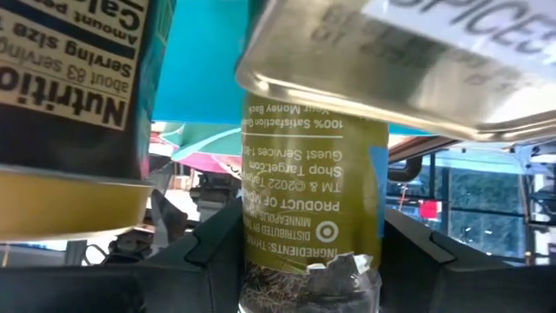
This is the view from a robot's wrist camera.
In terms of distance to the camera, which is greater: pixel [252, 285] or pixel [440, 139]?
That would be pixel [440, 139].
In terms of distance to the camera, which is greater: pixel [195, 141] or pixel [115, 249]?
That would be pixel [115, 249].
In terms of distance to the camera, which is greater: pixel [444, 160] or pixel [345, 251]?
That would be pixel [444, 160].
